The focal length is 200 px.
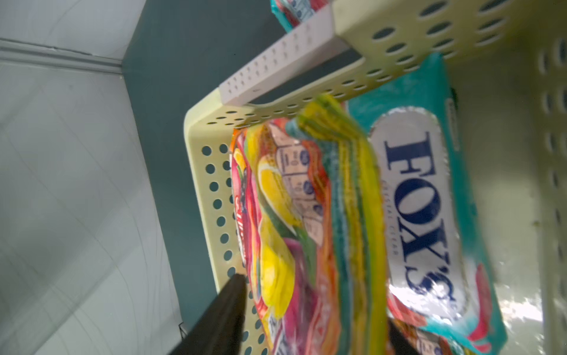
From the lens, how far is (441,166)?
89 millimetres

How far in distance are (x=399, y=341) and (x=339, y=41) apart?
0.097 meters

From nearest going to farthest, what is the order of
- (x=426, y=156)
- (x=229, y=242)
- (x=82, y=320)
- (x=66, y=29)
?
(x=426, y=156) → (x=229, y=242) → (x=66, y=29) → (x=82, y=320)

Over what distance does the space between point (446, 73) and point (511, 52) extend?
4.0 cm

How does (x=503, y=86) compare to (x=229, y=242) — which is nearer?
(x=503, y=86)

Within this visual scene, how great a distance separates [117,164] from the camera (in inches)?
20.84

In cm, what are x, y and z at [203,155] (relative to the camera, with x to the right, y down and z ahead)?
(-7.2, -1.4, 16.7)

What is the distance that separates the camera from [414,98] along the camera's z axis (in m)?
0.093

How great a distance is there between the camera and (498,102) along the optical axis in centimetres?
10.4

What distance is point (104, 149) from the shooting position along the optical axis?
512 millimetres

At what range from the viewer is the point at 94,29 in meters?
0.441

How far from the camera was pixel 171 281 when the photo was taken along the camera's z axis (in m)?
0.619

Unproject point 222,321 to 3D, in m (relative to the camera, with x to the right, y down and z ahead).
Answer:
(-0.025, 0.052, 0.075)

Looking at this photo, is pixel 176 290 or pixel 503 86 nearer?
pixel 503 86

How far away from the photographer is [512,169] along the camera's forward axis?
0.105 metres

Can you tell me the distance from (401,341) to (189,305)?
0.602m

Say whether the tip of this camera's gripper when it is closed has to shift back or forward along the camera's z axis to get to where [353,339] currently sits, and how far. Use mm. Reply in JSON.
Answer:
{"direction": "back", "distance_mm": 32}

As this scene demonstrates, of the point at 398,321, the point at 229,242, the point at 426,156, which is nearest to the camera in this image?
the point at 426,156

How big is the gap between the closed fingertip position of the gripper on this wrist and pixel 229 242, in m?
0.097

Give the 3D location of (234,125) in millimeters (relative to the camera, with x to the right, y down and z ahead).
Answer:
(-46, -37, 166)

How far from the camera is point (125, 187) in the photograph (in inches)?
21.26

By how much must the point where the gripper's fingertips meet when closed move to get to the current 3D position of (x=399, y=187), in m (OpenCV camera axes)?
(0.054, -0.044, 0.005)

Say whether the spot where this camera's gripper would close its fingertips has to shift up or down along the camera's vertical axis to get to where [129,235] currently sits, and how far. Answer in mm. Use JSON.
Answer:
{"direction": "down", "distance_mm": 109}

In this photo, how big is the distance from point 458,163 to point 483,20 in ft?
0.171

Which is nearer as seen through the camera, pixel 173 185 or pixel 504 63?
pixel 504 63

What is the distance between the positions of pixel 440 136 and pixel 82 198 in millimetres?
697

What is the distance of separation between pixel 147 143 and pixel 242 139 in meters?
0.520
